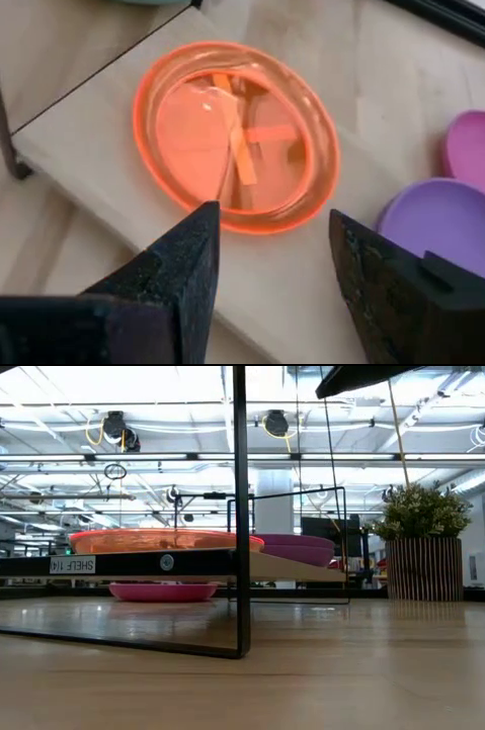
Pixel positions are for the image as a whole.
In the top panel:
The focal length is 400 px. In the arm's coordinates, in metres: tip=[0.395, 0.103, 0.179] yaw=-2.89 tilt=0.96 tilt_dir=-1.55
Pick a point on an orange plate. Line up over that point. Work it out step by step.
Orange plate: pixel (236, 134)
Spot straight below the gripper: (159, 318)
Error right in the image ≈ 0.037 m
Error up in the image ≈ 0.122 m
Image right, in the arm's axes = (cos(yaw), sin(yaw)) = (cos(-2.89), sin(-2.89)) = (-0.969, -0.249)
Image up, in the arm's axes = (-sin(yaw), cos(yaw)) = (0.249, -0.969)
Move = error right × image right + error up × image up = 0.037 × (-0.969, -0.249) + 0.122 × (0.249, -0.969) = (-0.005, -0.127) m
Goal = tip + move = (0.395, 0.103) + (-0.005, -0.127) = (0.390, -0.024) m
Distance to move = √((-0.005)² + (-0.127)²) = 0.127 m
Lined up before the move (within 0.02 m)? 0.127 ≥ 0.02, so no
